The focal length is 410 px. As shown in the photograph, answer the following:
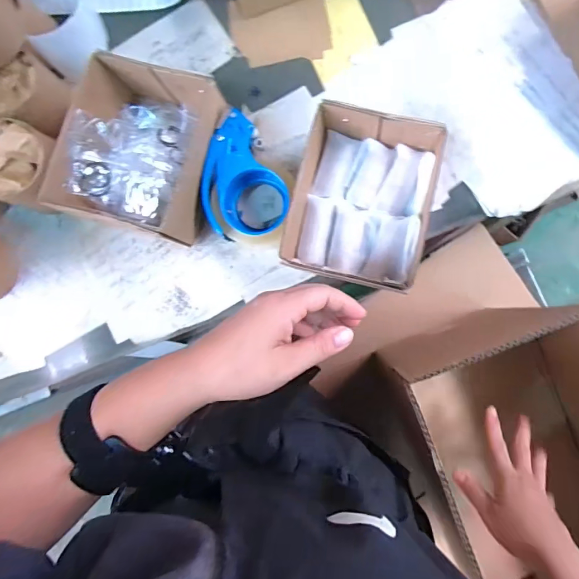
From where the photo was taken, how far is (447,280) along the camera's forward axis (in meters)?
0.71

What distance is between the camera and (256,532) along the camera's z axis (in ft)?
0.70

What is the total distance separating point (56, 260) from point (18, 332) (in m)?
0.10

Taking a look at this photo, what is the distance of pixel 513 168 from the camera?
0.49 m

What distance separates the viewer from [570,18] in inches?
17.66

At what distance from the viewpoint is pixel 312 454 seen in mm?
402

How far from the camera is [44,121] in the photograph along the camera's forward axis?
540mm

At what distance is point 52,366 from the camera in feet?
1.81

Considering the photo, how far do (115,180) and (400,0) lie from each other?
1.440ft

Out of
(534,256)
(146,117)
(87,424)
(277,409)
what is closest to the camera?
(87,424)

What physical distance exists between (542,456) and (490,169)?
1.170ft

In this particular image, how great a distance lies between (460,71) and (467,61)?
1.8 cm

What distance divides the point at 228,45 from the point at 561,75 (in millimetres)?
451

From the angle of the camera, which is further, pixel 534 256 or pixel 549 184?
pixel 534 256

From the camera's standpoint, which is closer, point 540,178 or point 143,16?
point 540,178

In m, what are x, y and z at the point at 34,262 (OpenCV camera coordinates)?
(-0.311, -0.038, 0.556)

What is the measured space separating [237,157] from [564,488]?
629mm

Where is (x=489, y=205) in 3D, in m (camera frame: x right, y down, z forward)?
(0.254, -0.107, 0.481)

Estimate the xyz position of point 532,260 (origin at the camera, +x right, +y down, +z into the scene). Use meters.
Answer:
(0.760, -0.094, 1.180)

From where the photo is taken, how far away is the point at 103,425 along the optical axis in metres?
0.28

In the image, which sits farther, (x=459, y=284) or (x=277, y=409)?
(x=459, y=284)

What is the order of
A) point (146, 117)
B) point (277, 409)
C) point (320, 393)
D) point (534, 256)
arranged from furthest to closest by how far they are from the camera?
point (534, 256) → point (320, 393) → point (146, 117) → point (277, 409)

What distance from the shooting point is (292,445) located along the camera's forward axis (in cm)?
40.4
